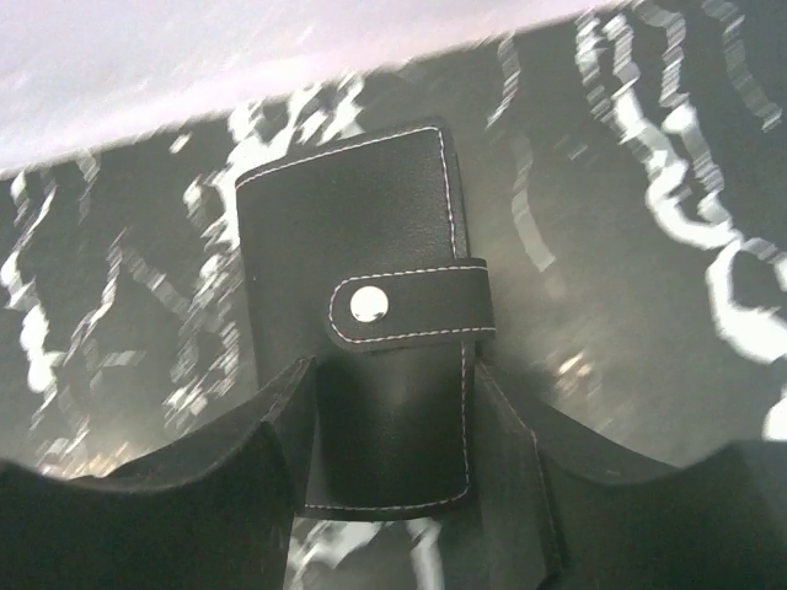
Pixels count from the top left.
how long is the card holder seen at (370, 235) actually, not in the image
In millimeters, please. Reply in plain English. End to end, the card holder seen at (370, 235) spans about 101 mm.
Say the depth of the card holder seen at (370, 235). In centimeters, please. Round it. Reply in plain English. From where the picture was taken, the card holder seen at (370, 235) is about 14 cm away.
